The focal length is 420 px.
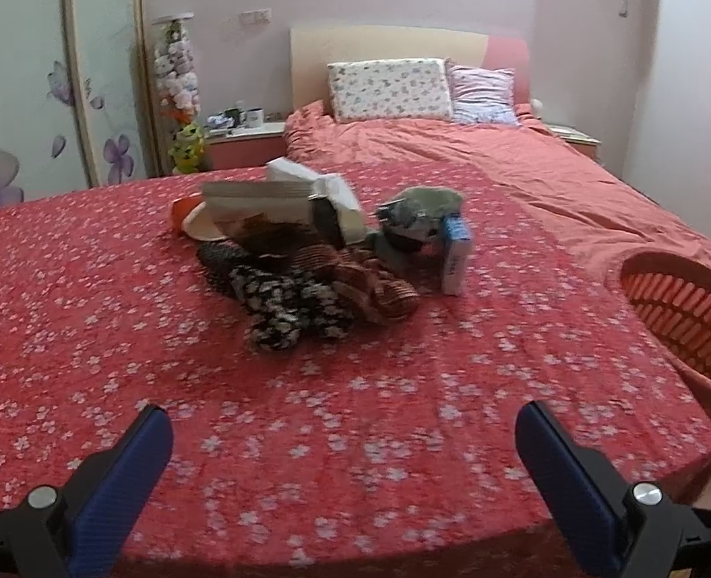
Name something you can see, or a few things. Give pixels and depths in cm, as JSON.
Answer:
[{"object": "small blue-and-white carton", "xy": [455, 254], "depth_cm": 32.0}, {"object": "desk", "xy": [12, 341], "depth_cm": 27.7}, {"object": "brown striped rag", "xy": [373, 287], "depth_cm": 28.3}, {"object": "flat cardboard box", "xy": [258, 200], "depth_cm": 27.3}, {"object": "black-and-white patterned rag", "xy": [292, 308], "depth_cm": 27.3}]

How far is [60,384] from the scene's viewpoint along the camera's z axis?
24.3cm

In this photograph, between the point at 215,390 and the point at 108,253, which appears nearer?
the point at 215,390

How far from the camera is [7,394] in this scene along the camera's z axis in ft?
0.746

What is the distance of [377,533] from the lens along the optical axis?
17.6 cm

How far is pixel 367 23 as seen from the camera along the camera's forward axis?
2060 millimetres

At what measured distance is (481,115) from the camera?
2.129m

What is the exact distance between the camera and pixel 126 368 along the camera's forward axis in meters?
0.263

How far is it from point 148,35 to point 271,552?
2578 millimetres

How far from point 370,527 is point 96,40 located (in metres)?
2.068

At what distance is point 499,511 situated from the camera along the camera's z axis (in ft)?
0.601

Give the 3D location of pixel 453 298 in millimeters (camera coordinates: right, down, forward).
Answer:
(82, 7, 340)

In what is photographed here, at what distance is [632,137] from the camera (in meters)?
2.589

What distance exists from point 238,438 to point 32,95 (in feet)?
4.970

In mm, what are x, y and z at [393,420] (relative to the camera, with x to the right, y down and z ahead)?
(23, 77, 236)

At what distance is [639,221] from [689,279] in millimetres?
892

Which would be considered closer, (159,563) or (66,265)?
(159,563)

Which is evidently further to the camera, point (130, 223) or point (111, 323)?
point (130, 223)
